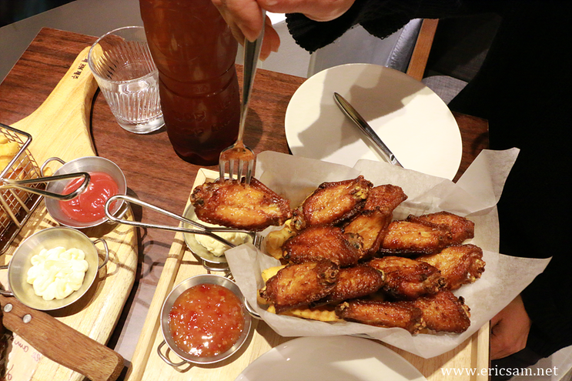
The clear drinking glass is at a depth of 0.53 m.
The butter knife at (365, 128) is at a depth of 0.51 m.
The silver fork at (239, 148) is at a depth of 0.40 m.
The point at (459, 36) is at a depth of 0.73 m.
The white parchment paper is at a depth of 0.45 m.
The metal sauce cup at (168, 331) is at a depth of 0.41 m.
Of the pair the point at (317, 228) and the white plate at (385, 115), the one farther out is the white plate at (385, 115).
The estimated distance from the metal sauce cup at (168, 331) to the silver fork at (239, 148) is 0.16 m.
